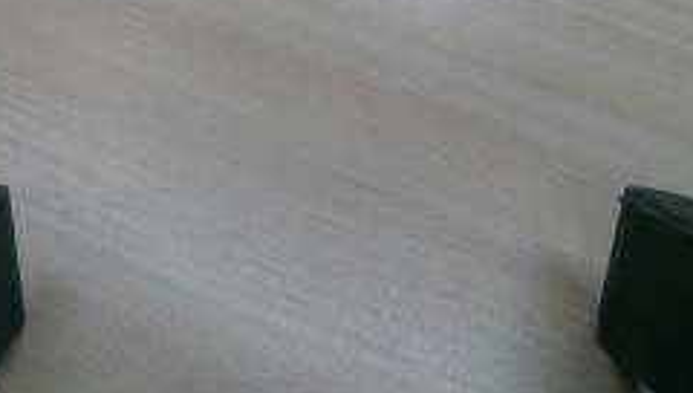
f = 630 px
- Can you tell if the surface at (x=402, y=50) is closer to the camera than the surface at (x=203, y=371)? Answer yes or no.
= no
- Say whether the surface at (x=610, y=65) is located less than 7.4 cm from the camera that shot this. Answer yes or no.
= no
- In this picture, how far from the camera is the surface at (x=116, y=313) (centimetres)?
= 10.3
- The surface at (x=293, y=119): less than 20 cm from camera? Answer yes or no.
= yes
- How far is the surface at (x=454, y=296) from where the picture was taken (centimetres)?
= 11.3
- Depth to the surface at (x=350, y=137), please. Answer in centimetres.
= 12.2
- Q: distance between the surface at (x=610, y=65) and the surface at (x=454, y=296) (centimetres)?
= 6.2
